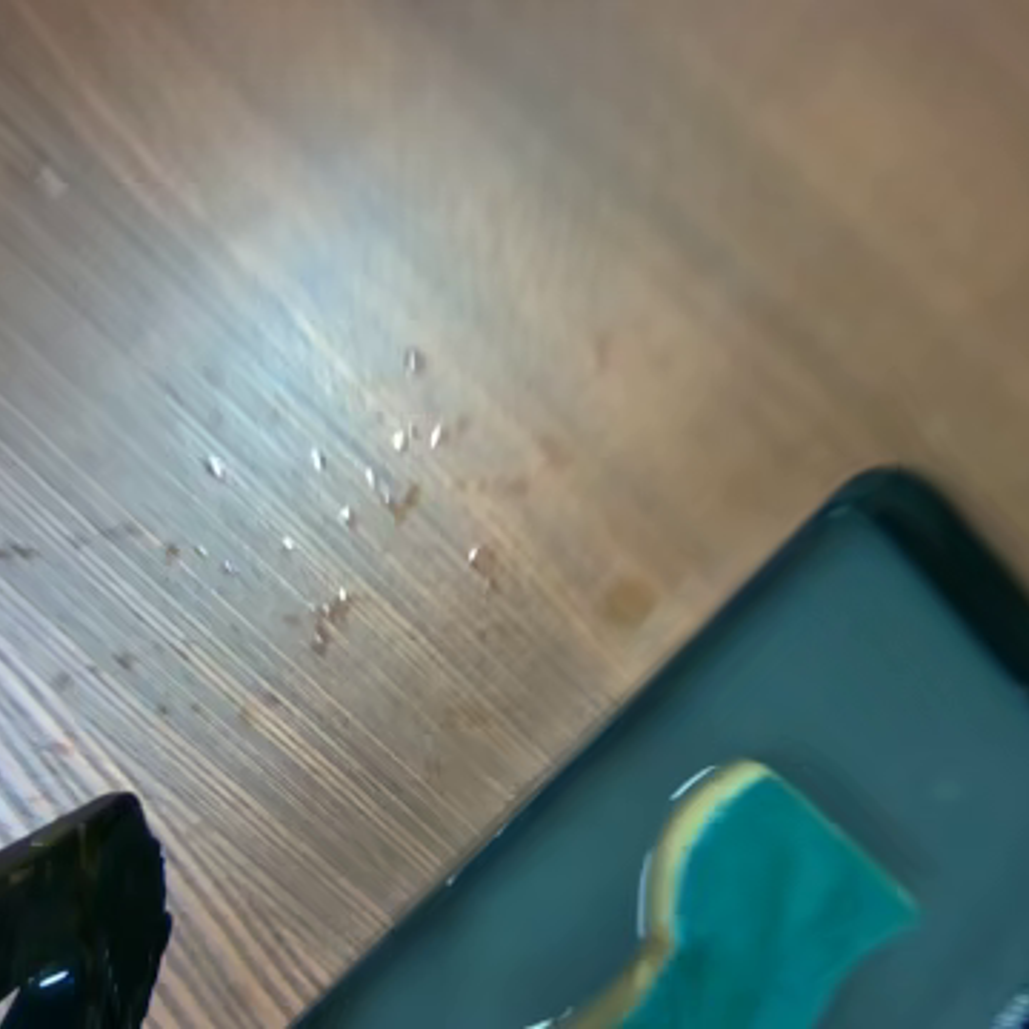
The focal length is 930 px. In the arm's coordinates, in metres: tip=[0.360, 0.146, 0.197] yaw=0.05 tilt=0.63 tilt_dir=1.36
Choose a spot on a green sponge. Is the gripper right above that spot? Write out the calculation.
Green sponge: pixel (773, 904)
Going straight down, the gripper lands at: (500, 718)
Offset right in the picture ≈ 0.079 m
Offset up in the picture ≈ -0.052 m
Picture right, in the arm's axes = (cos(yaw), sin(yaw)) = (cos(0.05), sin(0.05)) = (0.999, 0.050)
Picture up, in the arm's axes = (-sin(yaw), cos(yaw)) = (-0.050, 0.999)
Move = offset right * picture right + offset up * picture up = 0.079 * (0.999, 0.050) + (-0.052) * (-0.050, 0.999) = (0.082, -0.048) m
Target = tip + move = (0.360, 0.146) + (0.082, -0.048) = (0.442, 0.098) m
Length of the move = sqrt(0.082^2 + (-0.048)^2) = 0.095 m
Lined up (within 0.02 m)? 0.095 >= 0.02, so no
